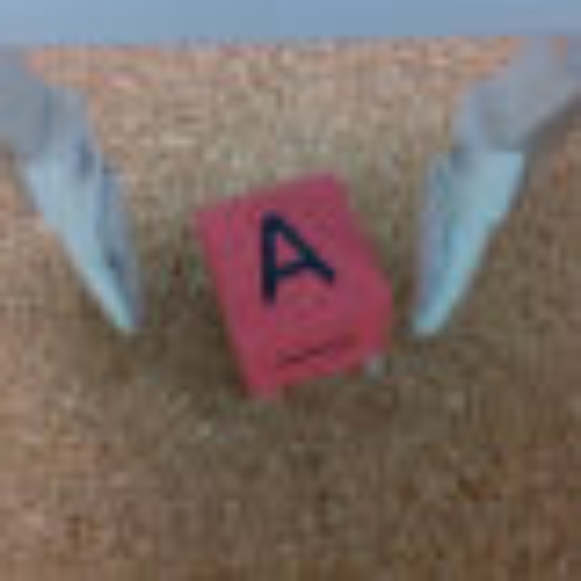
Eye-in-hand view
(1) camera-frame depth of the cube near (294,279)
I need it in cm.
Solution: 16.8 centimeters
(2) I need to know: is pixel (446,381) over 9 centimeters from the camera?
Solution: yes
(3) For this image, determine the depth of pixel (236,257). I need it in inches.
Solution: 6.6 inches
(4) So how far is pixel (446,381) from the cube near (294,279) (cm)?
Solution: 4.3 centimeters
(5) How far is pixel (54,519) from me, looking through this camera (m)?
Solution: 0.167 meters
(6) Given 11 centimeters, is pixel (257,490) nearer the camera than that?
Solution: no
